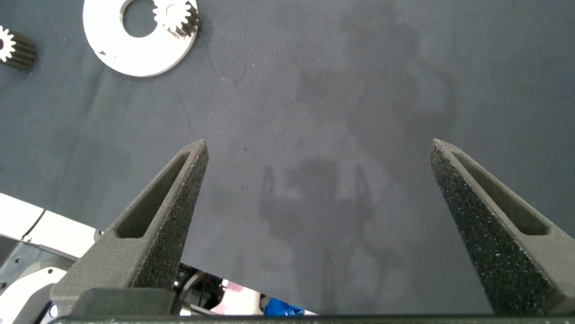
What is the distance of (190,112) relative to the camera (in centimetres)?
35.0

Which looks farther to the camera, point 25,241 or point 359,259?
point 25,241

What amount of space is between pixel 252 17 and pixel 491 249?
0.34 meters

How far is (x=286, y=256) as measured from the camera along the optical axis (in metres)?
0.35

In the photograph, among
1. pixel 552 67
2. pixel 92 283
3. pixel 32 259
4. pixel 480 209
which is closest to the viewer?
pixel 92 283

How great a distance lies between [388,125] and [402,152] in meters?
0.04

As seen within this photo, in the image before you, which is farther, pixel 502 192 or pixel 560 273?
pixel 502 192

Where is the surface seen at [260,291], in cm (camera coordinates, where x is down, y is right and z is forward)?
(15.6, -3.7, 35.2)

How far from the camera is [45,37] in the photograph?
14.12 inches

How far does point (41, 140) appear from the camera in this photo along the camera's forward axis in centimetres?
36.3

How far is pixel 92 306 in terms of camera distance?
6.0cm

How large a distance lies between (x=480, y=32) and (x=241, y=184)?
323 millimetres

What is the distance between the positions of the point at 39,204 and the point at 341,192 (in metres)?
0.38

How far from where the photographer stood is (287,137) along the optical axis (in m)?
0.34

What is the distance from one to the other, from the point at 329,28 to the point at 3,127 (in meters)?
0.42

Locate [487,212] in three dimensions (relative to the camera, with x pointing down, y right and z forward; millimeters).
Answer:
(15, 59, 87)

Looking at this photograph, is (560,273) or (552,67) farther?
(552,67)

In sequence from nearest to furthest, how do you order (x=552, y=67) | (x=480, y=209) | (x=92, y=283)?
(x=92, y=283) < (x=480, y=209) < (x=552, y=67)

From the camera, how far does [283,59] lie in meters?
0.34

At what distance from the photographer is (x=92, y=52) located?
355 mm

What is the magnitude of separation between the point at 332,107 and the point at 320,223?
0.14 metres

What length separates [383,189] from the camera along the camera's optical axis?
0.34 meters

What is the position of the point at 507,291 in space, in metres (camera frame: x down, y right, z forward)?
(0.035, 0.060, 0.080)
